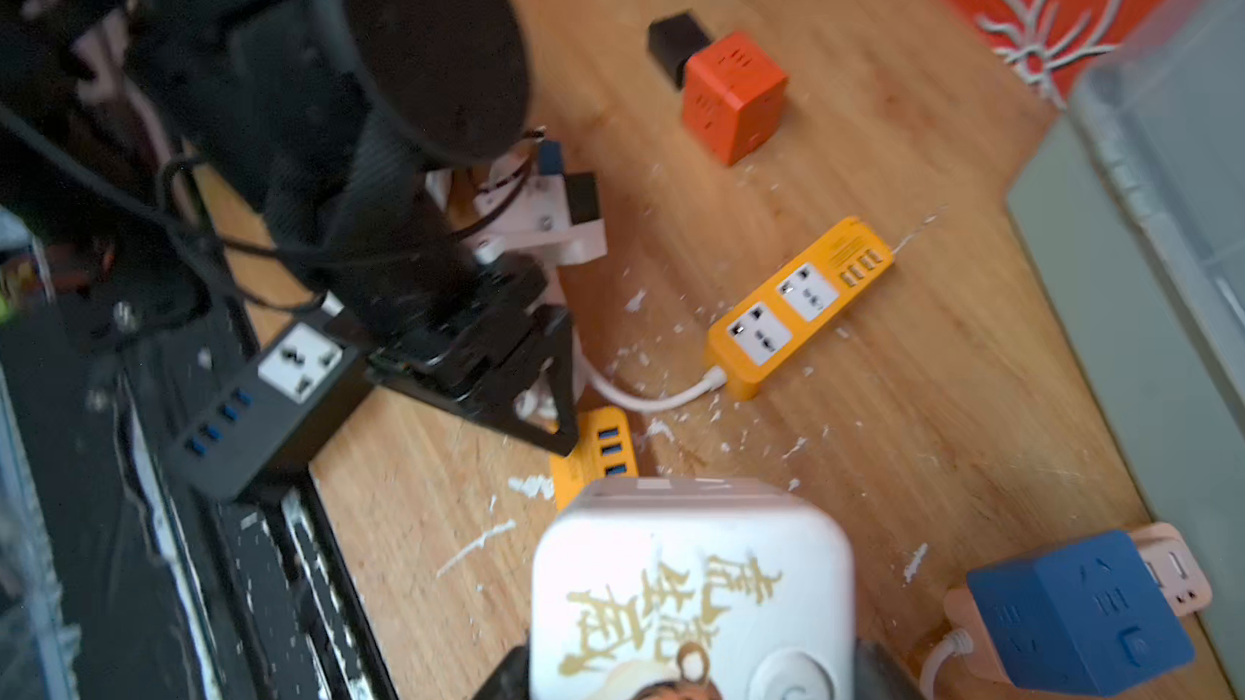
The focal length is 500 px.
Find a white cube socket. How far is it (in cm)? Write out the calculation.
Position in the image: (692, 568)
Edge pixels: (529, 659), (855, 659)
Size in pixels = 855 - 529 = 326 px
Physical size ≈ 5.3 cm
Depth = focal length × physical size / size in pixels = 500 × 5.3 / 326 = 8.1 cm
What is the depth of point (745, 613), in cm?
8.1
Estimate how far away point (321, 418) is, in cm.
29.6
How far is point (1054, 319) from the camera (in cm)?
41.3
